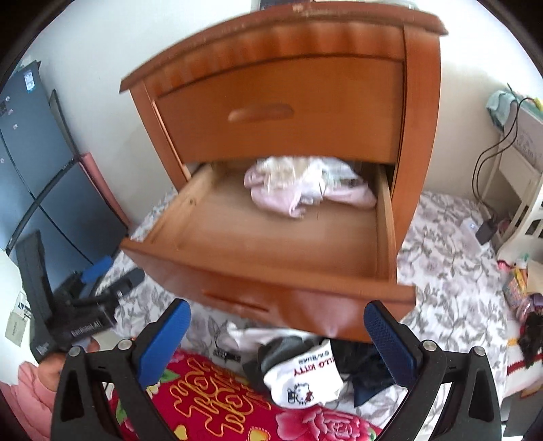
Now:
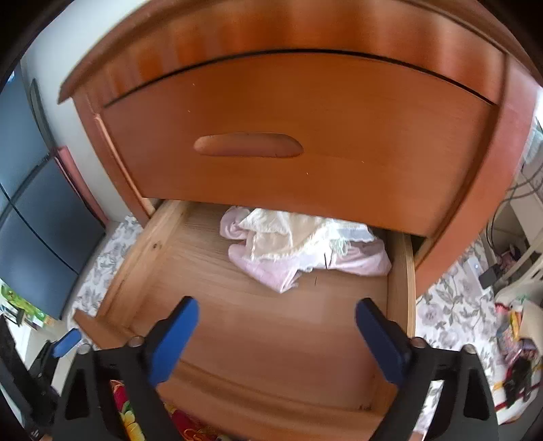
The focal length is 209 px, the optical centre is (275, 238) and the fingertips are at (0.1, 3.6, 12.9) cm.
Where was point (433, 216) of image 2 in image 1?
[389, 146]
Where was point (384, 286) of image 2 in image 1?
[373, 217]
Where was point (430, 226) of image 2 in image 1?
[391, 153]
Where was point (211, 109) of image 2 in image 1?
[238, 94]
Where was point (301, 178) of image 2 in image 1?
[295, 129]
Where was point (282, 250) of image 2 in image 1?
[288, 180]
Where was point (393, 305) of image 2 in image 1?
[380, 228]
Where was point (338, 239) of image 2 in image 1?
[328, 174]
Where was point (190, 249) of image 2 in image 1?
[219, 204]
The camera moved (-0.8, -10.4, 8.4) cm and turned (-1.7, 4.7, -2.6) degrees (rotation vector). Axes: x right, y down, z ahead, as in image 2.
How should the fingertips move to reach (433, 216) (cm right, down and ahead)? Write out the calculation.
Match in image 1: (389, 146)
Lens distortion: too large to triangulate
Depth by eye ≈ 15.2 cm
Right of the camera ≈ 14.6 cm
Down from the camera ≈ -2.0 cm
Offset = (right, down, depth) − fingertips = (14.6, -2.0, 15.2) − (0.1, 3.6, 12.9) = (14.5, -5.6, 2.3) cm
Is that point where the fingertips would close? no
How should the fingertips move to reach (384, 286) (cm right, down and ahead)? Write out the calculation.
Match in image 1: (373, 217)
Lens distortion: too large to triangulate
Depth by eye ≈ 25.0 cm
Right of the camera ≈ 14.8 cm
Down from the camera ≈ 6.5 cm
Offset = (right, down, depth) − fingertips = (14.8, 6.5, 25.0) − (0.1, 3.6, 12.9) = (14.7, 2.9, 12.1) cm
Is that point where the fingertips would close? no
